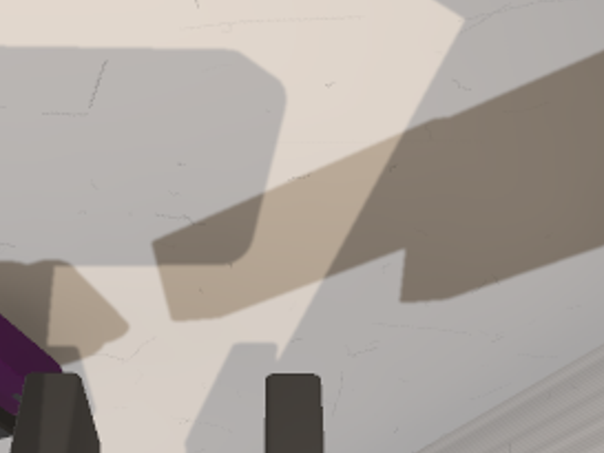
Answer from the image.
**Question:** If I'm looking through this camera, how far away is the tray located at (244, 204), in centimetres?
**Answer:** 12.4 centimetres

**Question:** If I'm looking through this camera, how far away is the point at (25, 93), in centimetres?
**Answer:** 10.4 centimetres

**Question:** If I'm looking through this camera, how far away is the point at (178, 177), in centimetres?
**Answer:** 11.8 centimetres

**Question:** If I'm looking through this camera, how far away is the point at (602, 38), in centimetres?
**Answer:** 10.7 centimetres

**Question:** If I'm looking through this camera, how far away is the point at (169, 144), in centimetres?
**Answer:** 11.3 centimetres

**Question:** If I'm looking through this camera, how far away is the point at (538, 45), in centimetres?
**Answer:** 10.7 centimetres

